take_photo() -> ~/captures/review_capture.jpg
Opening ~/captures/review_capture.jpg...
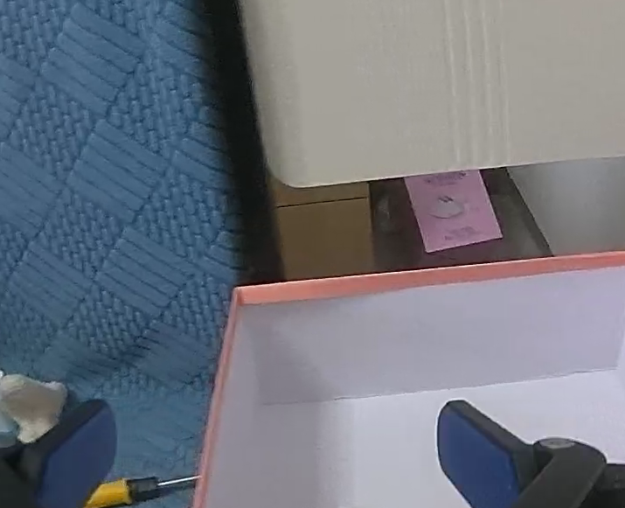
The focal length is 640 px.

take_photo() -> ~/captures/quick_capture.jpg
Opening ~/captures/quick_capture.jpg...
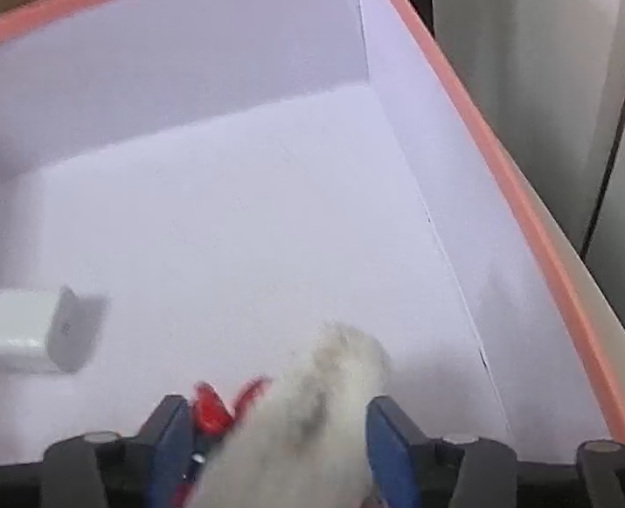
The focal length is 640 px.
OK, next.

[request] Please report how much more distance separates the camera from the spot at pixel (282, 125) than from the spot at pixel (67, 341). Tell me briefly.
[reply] Around 9.1 centimeters, I think.
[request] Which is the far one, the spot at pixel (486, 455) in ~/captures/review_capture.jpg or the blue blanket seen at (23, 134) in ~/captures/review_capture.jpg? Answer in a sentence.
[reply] The blue blanket seen at (23, 134) in ~/captures/review_capture.jpg sits farther back.
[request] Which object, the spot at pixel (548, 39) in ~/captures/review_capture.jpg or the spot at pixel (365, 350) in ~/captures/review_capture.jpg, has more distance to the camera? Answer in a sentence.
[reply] That would be the spot at pixel (365, 350) in ~/captures/review_capture.jpg.
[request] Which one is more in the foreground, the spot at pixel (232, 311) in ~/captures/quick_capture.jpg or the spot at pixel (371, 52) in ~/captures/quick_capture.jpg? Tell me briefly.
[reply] Going with the spot at pixel (232, 311) in ~/captures/quick_capture.jpg.
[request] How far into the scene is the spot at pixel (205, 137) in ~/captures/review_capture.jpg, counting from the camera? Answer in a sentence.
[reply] That's 43.2 centimeters.
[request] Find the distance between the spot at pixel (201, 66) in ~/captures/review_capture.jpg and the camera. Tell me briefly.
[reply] 41.1 centimeters, roughly.
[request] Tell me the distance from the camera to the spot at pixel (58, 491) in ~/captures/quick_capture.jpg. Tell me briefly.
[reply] Somewhere near 7.5 centimeters.
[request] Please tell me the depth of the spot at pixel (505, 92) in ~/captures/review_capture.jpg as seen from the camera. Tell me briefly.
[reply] 42.1 centimeters or so.
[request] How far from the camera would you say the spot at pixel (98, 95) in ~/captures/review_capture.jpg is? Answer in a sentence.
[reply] The depth is 43.0 centimeters.
